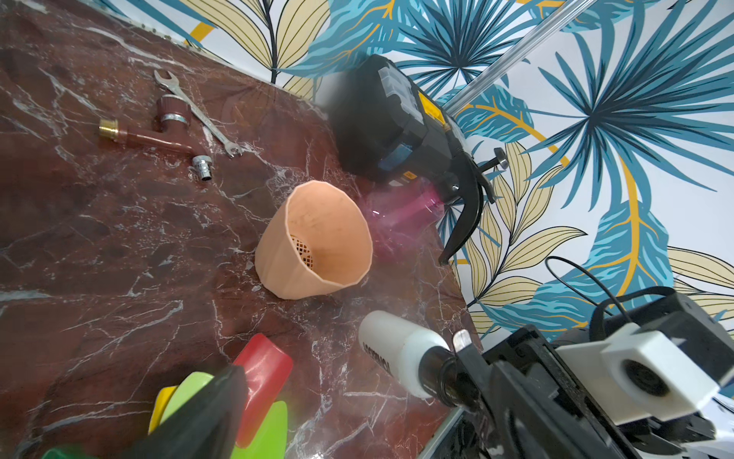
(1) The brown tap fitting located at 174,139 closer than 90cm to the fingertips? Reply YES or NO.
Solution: YES
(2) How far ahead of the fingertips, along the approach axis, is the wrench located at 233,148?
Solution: ~36.0cm
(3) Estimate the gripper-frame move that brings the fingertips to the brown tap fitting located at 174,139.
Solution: 25.0cm to the left, 3.4cm up, 28.5cm forward
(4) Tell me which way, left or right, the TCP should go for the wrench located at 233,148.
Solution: left
